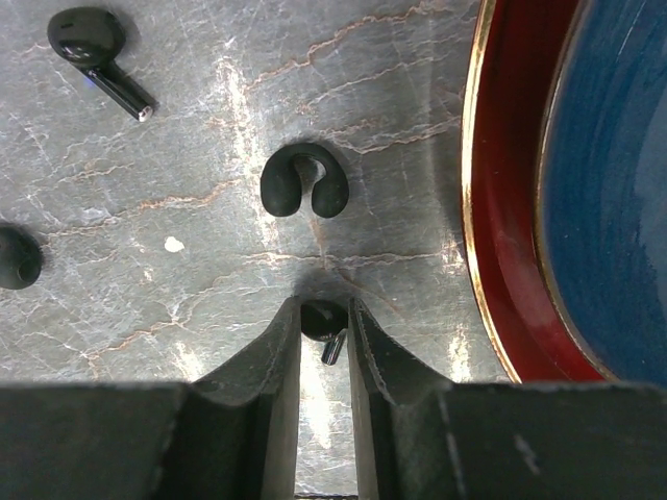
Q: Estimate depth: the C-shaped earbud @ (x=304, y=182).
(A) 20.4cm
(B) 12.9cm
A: B
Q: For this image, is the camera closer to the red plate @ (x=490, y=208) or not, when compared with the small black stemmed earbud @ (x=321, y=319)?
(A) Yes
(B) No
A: A
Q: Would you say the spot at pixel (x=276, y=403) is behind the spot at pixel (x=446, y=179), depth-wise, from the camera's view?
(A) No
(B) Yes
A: A
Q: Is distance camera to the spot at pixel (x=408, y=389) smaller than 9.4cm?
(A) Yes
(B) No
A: A
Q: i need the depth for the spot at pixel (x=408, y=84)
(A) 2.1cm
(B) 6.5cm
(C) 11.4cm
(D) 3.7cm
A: C
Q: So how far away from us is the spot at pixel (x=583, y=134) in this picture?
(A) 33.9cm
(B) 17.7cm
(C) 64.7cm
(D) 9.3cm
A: D
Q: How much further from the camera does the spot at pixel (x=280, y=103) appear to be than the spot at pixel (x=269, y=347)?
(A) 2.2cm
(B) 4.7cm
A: A
